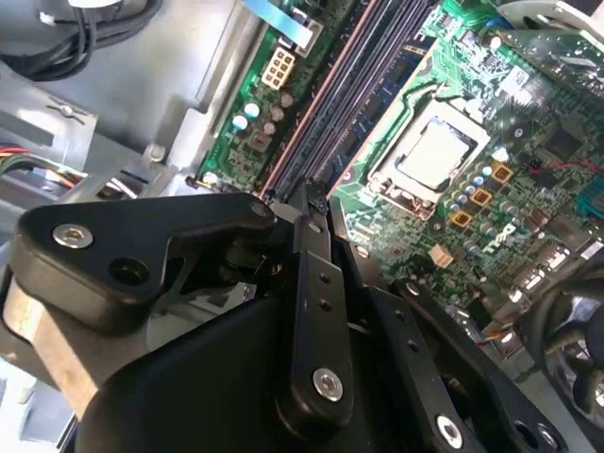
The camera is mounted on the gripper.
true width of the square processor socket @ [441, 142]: 0.066 m.
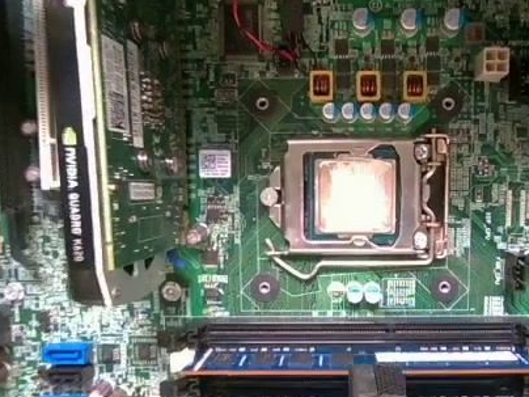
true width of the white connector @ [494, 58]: 0.012 m.
